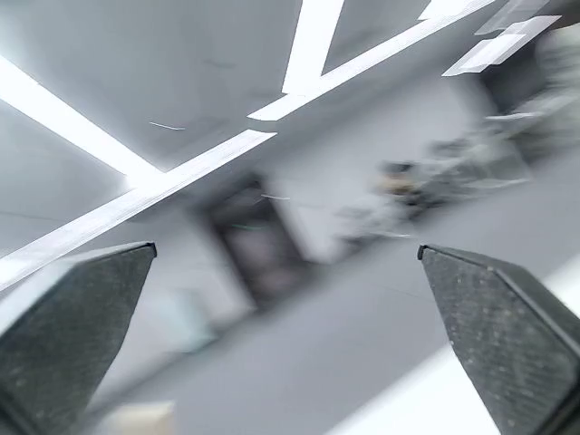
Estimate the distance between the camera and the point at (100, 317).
67 millimetres.

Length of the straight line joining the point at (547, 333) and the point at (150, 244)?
106 millimetres.

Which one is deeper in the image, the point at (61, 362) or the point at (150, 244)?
The point at (150, 244).

